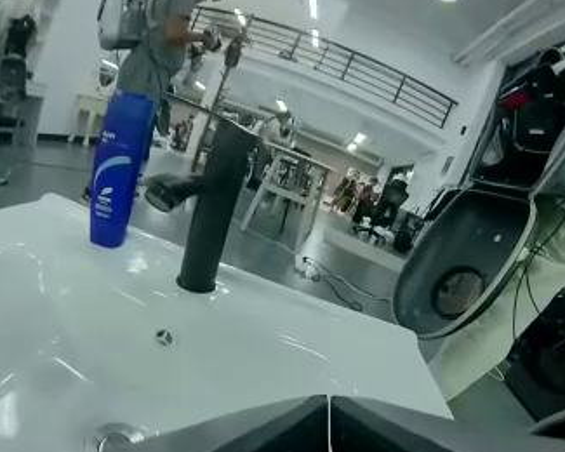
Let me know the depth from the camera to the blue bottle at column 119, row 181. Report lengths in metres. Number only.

0.281

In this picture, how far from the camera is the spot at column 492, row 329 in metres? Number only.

0.561

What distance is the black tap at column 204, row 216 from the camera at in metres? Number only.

0.262

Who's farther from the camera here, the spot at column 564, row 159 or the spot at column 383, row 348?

spot at column 564, row 159

